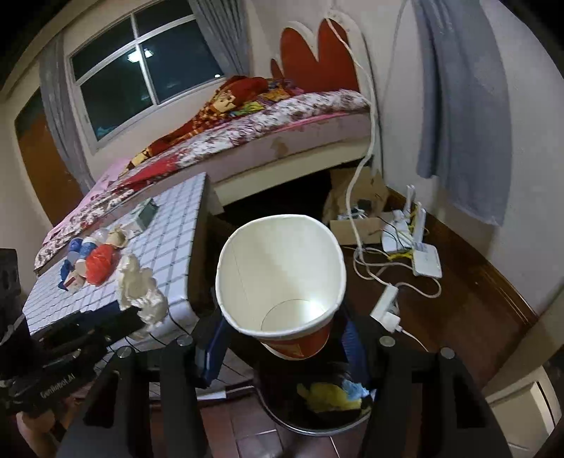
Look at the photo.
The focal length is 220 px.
more distant: the point at <313, 398> or the point at <290, 298>	point at <313, 398>
camera-to-point at <196, 162> distance (inches)	26
the point at <401, 301> compared to the point at <251, 80>, nearer	point at <401, 301>
the point at <208, 404> camera range (inches)	19
the point at <202, 66> camera range (inches)	58
